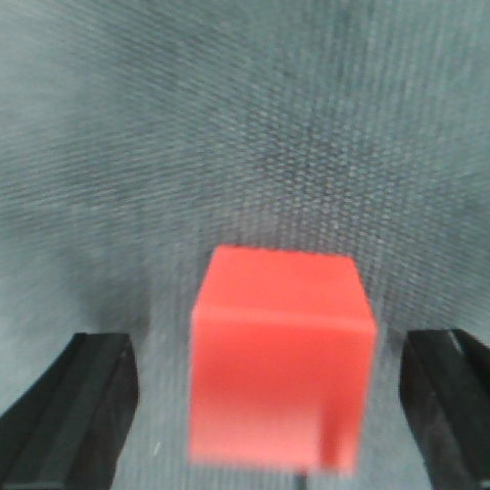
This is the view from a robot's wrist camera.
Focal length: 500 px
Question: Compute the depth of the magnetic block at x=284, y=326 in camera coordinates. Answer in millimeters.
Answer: 85

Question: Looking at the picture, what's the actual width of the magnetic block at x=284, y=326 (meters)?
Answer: 0.031

